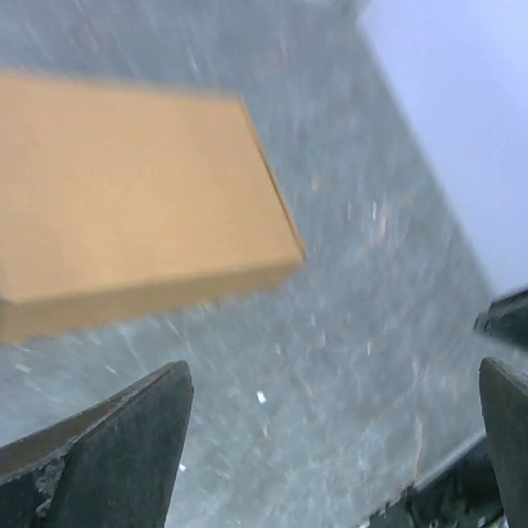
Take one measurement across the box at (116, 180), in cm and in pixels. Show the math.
Actual span ≈ 19.3 cm
Edges: (96, 83), (145, 313)
Apparent span = √((145 − 96)² + (313 − 83)²) = 235 px
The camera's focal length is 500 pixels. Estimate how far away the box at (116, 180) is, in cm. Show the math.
Depth = focal length × actual span ÷ apparent span = 500 × 19.3 ÷ 235 = 41.1 cm
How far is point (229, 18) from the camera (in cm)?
64.2
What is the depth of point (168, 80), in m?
0.543
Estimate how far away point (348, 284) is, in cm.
59.8
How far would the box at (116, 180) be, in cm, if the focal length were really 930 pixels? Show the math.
Depth = focal length × actual span ÷ apparent span = 930 × 19.3 ÷ 235 = 76.4 cm
